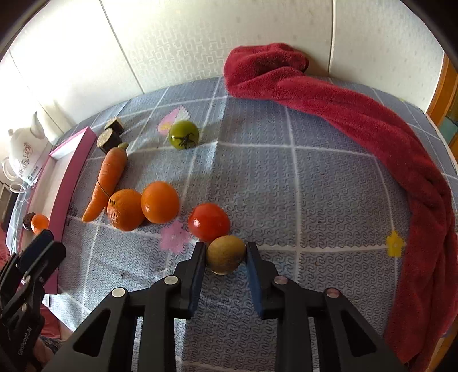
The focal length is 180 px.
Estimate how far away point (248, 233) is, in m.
0.136
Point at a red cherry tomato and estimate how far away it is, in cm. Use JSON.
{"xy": [209, 222], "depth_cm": 12.0}
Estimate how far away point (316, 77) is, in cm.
23.4
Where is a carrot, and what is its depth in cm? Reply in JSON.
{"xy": [113, 164], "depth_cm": 17.4}
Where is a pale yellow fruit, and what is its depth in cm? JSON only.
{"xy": [226, 251], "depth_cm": 10.6}
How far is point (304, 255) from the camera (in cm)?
12.0
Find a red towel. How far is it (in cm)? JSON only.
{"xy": [264, 71], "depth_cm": 18.0}
